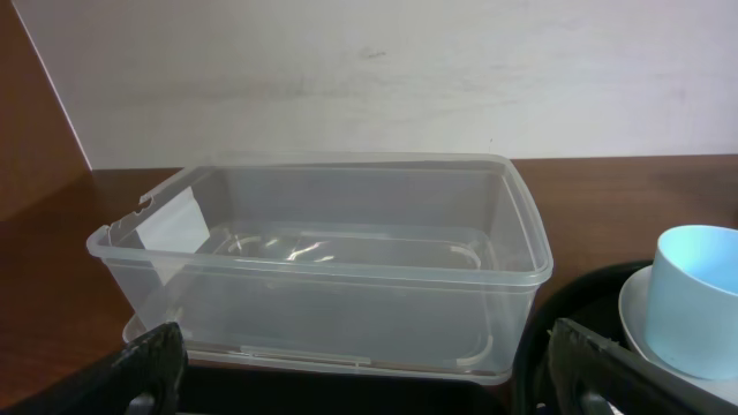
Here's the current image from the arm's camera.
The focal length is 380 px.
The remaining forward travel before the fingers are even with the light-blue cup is 11.0cm.
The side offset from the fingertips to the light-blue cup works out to 19.8cm to the right.
